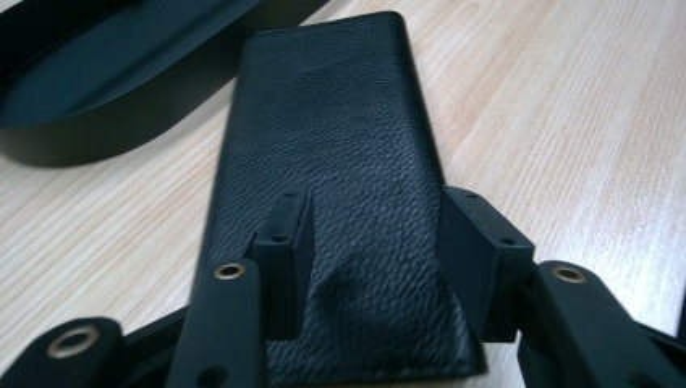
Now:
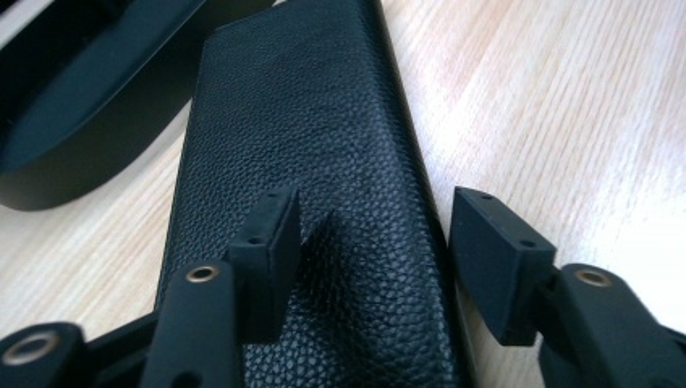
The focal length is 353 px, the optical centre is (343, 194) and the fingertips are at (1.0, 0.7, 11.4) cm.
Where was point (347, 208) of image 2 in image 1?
[372, 209]
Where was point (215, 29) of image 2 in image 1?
[256, 33]
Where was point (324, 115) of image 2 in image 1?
[362, 124]
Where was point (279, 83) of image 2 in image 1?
[321, 91]
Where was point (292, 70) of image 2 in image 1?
[333, 82]
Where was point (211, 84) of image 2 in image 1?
[253, 80]
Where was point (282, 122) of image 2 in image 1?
[323, 124]
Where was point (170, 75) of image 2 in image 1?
[213, 59]
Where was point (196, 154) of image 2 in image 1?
[239, 139]
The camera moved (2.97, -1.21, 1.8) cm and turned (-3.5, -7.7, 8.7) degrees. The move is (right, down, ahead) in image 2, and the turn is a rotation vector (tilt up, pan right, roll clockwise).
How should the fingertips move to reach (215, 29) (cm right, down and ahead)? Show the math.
Same point in image 1: (256, 33)
Lens distortion: small
Without the rotation = (256, 33) rotated by (3.5, 7.7, -8.7) degrees = (278, 23)
Parallax in x = 278 − 215 = 63 px
Pixels from centre = 278 − 343 = -65 px
Depth = (focal length × move right − pixels from centre × move ahead) ÷ parallax = (353 × 2.97 − (-65) × 1.8) ÷ 63 = (1048.41 − (-117)) ÷ 63 = 1165.41 ÷ 63 = 18.5 cm
Right of the camera = (x − centre x) × depth ÷ focal length = (215 − 343) × 18.5 ÷ 353 = -6.7 cm
Down from the camera = (y − centre y) × depth ÷ focal length = (29 − 194) × 18.5 ÷ 353 = -8.6 cm
Offset = (right, down, depth) − fingertips = (-6.7, -8.6, 18.5) − (1.0, 0.7, 11.4) = (-7.7, -9.3, 7.1) cm
Between the fingers? no
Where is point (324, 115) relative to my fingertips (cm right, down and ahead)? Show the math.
Same point in image 1: (362, 124)
Lens distortion: small
Without the rotation = (362, 124) rotated by (3.5, 7.7, -8.7) degrees = (398, 94)
Parallax in x = 398 − 324 = 74 px
Pixels from centre = 398 − 343 = 55 px
Depth = (focal length × move right − pixels from centre × move ahead) ÷ parallax = (353 × 2.97 − 55 × 1.8) ÷ 74 = (1048.41 − 99) ÷ 74 = 949.41 ÷ 74 = 12.8 cm
Right of the camera = (x − centre x) × depth ÷ focal length = (324 − 343) × 12.8 ÷ 353 = -0.7 cm
Down from the camera = (y − centre y) × depth ÷ focal length = (115 − 194) × 12.8 ÷ 353 = -2.9 cm
Offset = (right, down, depth) − fingertips = (-0.7, -2.9, 12.8) − (1.0, 0.7, 11.4) = (-1.7, -3.6, 1.4) cm
Between the fingers? no
